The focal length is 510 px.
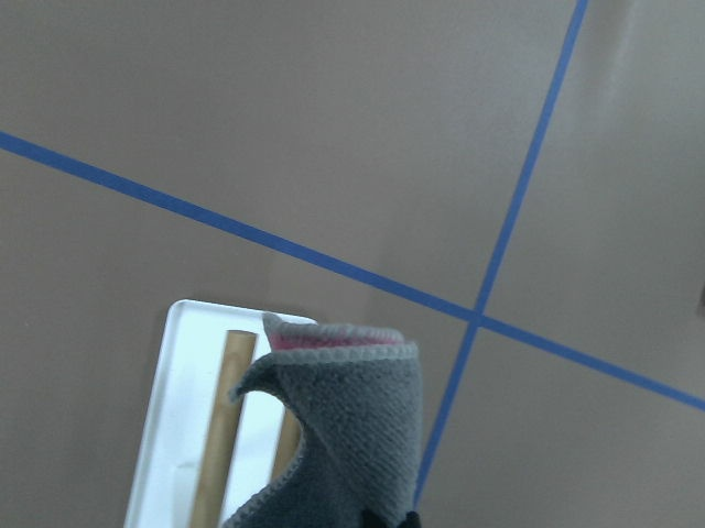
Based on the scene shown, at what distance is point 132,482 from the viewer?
1.136 ft

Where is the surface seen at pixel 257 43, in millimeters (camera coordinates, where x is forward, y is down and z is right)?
(363, -159, -68)

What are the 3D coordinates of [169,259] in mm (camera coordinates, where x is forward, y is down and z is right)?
(350, -5, -126)

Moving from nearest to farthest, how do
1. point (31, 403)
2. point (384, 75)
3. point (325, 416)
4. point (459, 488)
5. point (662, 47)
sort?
point (325, 416) → point (31, 403) → point (384, 75) → point (459, 488) → point (662, 47)

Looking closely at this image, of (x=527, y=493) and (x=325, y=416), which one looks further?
(x=527, y=493)

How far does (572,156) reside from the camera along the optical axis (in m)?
0.45

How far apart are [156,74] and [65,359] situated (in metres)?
0.20

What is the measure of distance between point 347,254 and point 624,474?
342 millimetres

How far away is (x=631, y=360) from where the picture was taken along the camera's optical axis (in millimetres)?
476

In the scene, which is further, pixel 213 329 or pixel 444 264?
pixel 444 264

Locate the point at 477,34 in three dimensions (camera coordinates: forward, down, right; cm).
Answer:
(41.5, -18.9, 10.1)

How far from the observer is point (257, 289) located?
1.212 ft

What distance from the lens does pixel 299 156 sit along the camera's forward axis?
37.5 centimetres

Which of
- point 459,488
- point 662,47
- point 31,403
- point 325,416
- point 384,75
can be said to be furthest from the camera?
point 662,47

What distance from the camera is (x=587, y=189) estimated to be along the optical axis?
0.45m

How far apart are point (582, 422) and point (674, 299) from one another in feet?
0.50

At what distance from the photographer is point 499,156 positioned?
425 millimetres

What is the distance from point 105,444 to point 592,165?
446 mm

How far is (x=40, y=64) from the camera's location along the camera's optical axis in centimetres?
32.3

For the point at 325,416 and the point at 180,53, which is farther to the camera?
the point at 180,53

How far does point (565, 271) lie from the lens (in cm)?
45.0

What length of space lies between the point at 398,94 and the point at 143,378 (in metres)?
0.28

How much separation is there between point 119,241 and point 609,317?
41.4 centimetres
